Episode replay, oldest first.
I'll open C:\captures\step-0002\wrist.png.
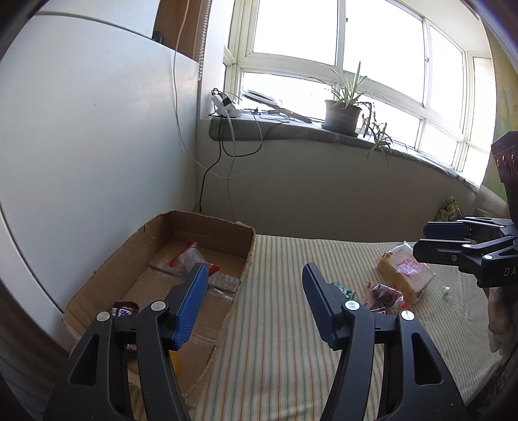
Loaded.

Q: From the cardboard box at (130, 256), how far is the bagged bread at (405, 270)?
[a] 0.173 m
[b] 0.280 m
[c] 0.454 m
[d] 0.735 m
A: c
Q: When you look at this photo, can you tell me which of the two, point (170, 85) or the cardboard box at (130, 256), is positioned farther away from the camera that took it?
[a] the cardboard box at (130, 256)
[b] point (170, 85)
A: b
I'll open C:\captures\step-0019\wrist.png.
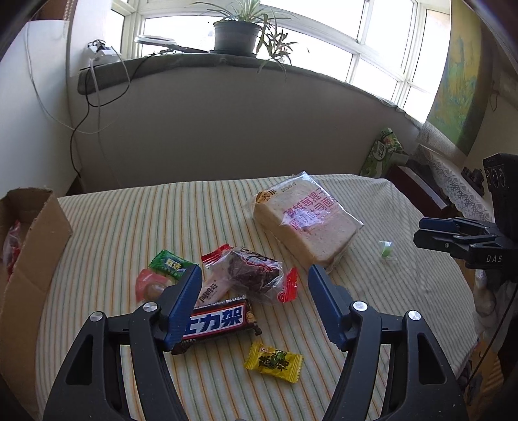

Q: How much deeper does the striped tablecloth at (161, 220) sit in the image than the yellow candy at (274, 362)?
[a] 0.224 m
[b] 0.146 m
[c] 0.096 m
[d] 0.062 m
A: c
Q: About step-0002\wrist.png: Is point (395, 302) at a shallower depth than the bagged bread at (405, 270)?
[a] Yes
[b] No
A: a
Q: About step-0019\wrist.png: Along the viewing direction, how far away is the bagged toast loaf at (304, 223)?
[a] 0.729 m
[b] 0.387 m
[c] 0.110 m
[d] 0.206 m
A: d
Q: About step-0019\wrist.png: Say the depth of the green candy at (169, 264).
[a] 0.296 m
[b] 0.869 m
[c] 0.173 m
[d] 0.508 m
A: c
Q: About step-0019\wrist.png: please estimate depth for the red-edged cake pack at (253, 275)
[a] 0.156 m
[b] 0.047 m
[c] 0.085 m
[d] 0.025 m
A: a
